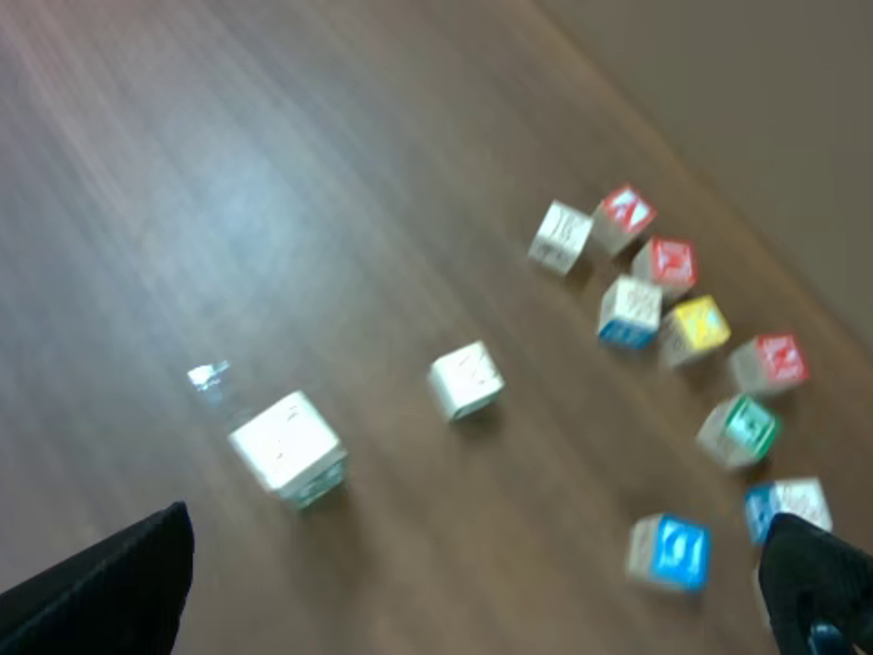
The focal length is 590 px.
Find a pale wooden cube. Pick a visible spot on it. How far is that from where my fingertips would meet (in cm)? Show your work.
Where the fingertips would meet: pixel (477, 542), depth ~ 9.5 cm
Pale wooden cube: pixel (466, 379), depth ~ 32.8 cm
Forward = object depth - fingertip depth = 32.8 - 9.5 = 23.3 cm
Right of the fingertips ~ -0.6 cm
Down from the fingertips ~ -0.5 cm
Total distance = sqrt(forward**2 + right**2 + down**2) = sqrt(23.3**2 + (-0.6)**2 + (-0.5)**2) = 23.3 cm
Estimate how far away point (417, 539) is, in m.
0.318
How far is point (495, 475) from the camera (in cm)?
34.0
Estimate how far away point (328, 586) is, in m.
0.300
